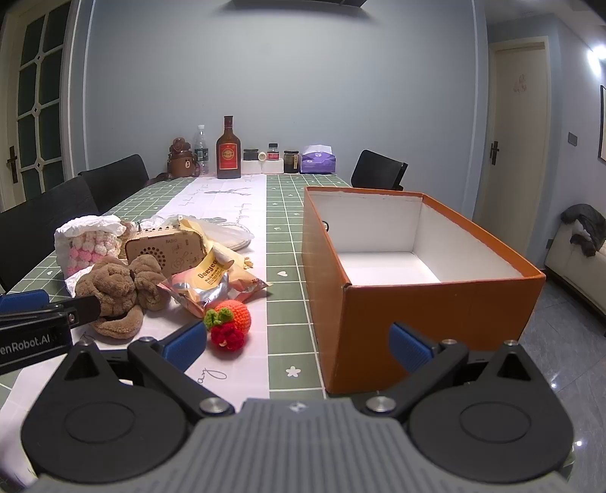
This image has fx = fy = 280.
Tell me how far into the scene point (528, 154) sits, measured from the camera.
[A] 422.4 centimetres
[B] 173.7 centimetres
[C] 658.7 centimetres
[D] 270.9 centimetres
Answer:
B
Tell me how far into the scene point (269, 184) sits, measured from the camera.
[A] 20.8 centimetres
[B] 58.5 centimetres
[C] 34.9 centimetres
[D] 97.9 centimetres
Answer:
D
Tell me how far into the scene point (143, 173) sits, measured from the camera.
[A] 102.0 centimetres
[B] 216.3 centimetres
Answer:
A
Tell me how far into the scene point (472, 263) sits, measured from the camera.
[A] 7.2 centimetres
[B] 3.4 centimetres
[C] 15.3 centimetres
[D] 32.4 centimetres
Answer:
D
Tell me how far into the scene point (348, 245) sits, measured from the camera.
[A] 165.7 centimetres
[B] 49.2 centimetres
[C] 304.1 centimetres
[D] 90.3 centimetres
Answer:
B
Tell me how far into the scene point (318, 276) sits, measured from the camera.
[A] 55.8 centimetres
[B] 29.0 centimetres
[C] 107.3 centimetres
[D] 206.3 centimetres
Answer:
B
